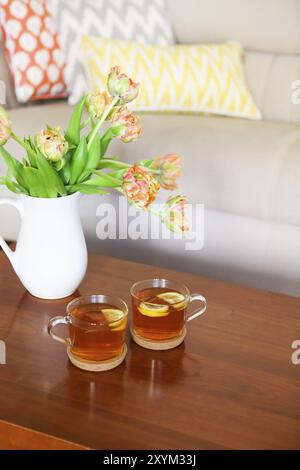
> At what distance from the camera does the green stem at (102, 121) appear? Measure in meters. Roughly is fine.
1.6 meters
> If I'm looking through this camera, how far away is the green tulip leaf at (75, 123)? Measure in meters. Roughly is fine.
1.6 meters
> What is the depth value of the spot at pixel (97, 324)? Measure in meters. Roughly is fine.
1.4 meters
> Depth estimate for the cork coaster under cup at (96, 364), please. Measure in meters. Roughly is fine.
1.4 meters
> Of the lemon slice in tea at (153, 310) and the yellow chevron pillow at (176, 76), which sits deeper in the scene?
the yellow chevron pillow
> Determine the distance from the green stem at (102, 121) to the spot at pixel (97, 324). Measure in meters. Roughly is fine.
0.3 meters
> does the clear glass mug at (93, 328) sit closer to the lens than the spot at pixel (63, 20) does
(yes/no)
yes
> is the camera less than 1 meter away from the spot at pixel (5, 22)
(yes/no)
no
